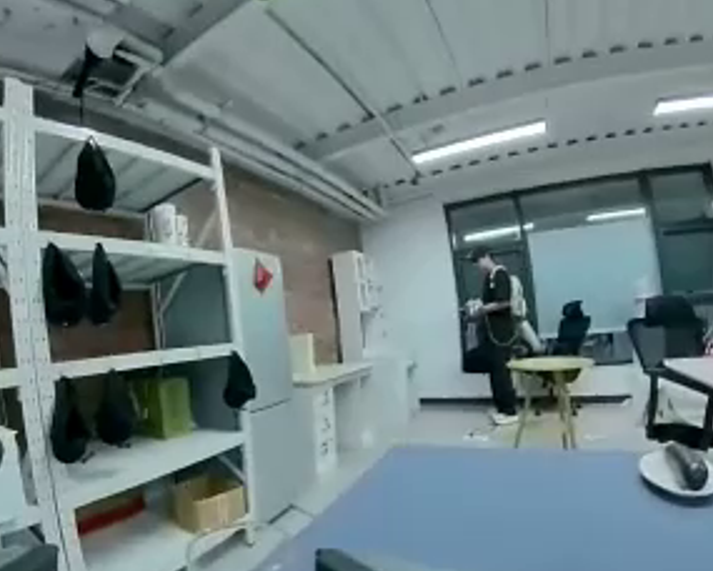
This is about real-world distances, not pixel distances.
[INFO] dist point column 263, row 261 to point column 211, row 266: 1.2 feet.
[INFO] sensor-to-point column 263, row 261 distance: 6.8 feet.
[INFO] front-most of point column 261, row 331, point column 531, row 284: Point column 261, row 331.
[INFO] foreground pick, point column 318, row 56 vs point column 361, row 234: Point column 318, row 56.
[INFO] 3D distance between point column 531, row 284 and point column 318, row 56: 12.6 feet.
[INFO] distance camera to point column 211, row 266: 5.9 feet.
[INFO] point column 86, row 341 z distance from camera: 4.9 feet.
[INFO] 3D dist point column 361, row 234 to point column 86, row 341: 14.5 feet.
